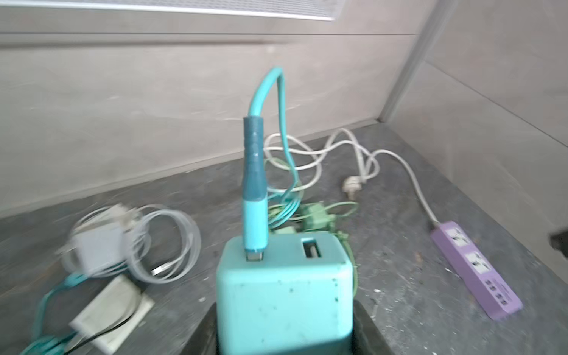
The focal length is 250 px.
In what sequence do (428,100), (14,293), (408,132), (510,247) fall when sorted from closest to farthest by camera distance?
(14,293) < (510,247) < (428,100) < (408,132)

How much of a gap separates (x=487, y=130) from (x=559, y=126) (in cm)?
12.2

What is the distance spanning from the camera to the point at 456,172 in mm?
684

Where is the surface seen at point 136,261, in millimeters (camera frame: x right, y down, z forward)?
(-205, 109, 358)

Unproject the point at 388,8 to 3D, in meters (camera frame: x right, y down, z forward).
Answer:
(0.227, -0.340, 0.539)

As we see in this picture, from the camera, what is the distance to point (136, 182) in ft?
1.489

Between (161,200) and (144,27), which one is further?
(161,200)

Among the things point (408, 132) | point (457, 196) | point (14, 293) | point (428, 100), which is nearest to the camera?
point (14, 293)

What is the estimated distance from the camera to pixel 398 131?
2.608ft

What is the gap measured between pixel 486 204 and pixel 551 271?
17.5 cm

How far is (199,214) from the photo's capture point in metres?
0.436

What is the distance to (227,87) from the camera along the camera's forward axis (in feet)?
1.502

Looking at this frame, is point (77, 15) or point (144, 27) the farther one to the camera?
point (144, 27)

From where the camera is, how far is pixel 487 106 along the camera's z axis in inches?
23.19

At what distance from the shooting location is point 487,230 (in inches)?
21.79

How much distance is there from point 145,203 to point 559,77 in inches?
31.62

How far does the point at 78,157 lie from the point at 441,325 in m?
0.617

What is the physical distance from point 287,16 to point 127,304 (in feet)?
1.198

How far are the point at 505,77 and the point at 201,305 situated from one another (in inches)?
28.88

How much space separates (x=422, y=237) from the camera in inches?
19.80

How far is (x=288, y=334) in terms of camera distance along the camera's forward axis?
0.072 metres

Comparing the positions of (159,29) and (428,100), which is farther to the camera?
(428,100)

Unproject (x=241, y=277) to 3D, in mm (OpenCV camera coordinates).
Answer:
(-11, 26, 70)
